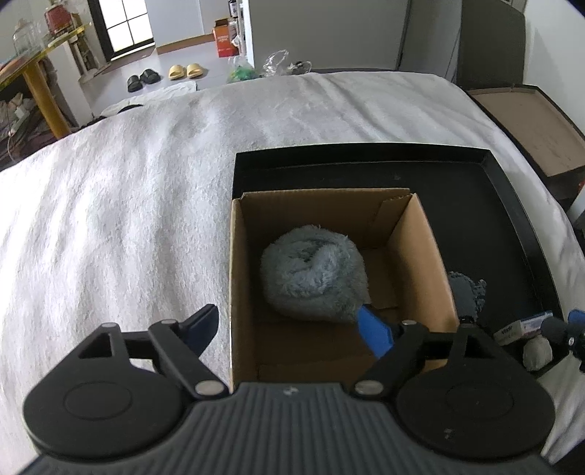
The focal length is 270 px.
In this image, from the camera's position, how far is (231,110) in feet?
1.520

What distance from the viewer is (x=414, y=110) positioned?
17.78 inches

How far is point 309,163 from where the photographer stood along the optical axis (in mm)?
358

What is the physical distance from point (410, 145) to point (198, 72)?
5.353 ft

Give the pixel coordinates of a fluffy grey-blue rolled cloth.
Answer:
(313,273)

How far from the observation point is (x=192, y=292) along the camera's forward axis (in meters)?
0.271

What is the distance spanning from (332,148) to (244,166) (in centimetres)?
11.9

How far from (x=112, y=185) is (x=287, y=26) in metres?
1.249

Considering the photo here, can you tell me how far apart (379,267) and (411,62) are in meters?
1.597

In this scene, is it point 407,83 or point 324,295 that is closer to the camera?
point 324,295

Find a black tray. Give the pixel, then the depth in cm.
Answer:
[512,219], 30.9 cm

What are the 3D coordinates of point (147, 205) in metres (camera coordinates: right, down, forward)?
(-0.200, -0.054, 0.344)

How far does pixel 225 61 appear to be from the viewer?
1.545 meters

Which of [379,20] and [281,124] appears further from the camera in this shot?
[379,20]

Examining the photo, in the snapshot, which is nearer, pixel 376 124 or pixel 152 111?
pixel 376 124

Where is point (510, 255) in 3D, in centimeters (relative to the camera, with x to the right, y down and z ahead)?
(30.3, 1.7, 28.3)

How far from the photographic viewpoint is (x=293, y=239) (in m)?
0.223

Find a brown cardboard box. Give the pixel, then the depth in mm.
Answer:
(424, 256), 200 mm

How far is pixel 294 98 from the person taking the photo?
0.477 meters

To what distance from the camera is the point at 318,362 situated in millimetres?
225
